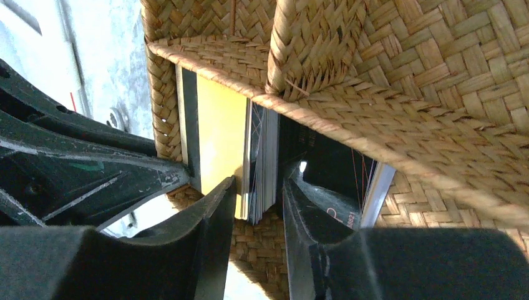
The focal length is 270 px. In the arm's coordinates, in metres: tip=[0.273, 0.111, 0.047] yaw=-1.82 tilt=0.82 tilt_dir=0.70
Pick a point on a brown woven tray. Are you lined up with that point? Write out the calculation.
Brown woven tray: at (397, 74)
Spot straight below the gripper: (258, 182)
Offset right in the picture ≈ 0.051 m
Offset up in the picture ≈ 0.058 m
Picture right, in the arm's axes = (cos(yaw), sin(yaw)) = (cos(-1.82), sin(-1.82)) = (-0.247, -0.969)
Picture up, in the arm's axes = (-sin(yaw), cos(yaw)) = (0.969, -0.247)
Move = offset right × picture right + offset up × picture up = 0.051 × (-0.247, -0.969) + 0.058 × (0.969, -0.247) = (0.044, -0.064) m
Target = tip + move = (0.273, 0.111) + (0.044, -0.064) = (0.317, 0.047) m
Length of the move = √(0.044² + (-0.064)²) = 0.078 m
Lined up (within 0.02 m)? 0.078 ≥ 0.02, so no
